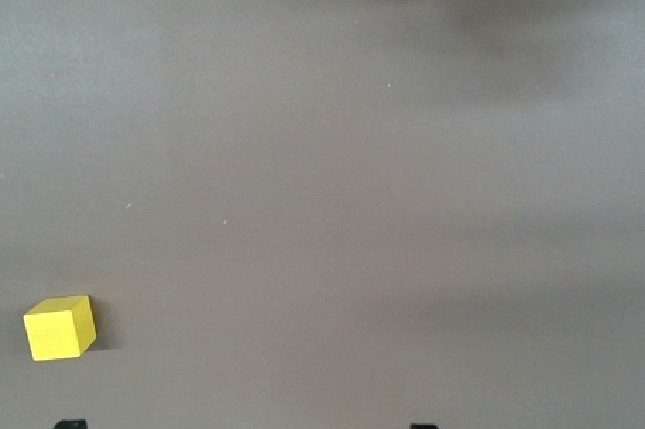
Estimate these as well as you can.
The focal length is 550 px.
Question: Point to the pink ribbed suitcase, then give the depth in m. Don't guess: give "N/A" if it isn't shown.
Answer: N/A

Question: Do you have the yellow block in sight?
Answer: yes

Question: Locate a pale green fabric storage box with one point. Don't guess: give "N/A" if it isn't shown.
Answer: N/A

